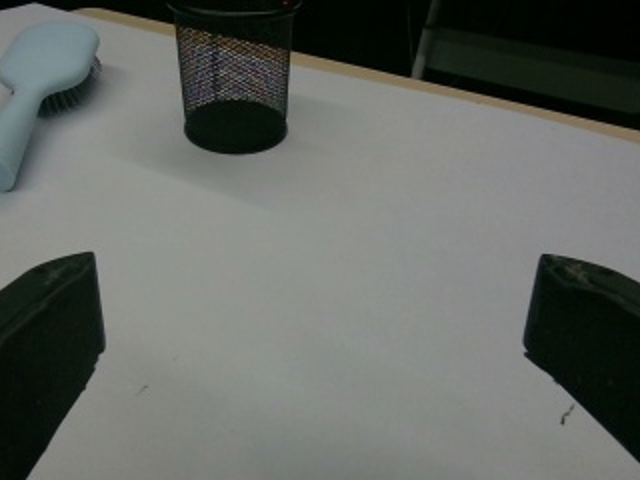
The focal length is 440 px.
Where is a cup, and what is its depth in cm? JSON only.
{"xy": [235, 33], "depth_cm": 26.7}
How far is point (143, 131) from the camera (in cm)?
34.5
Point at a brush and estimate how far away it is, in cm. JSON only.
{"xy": [49, 65], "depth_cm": 34.5}
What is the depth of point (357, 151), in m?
0.34
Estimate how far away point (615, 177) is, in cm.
32.5
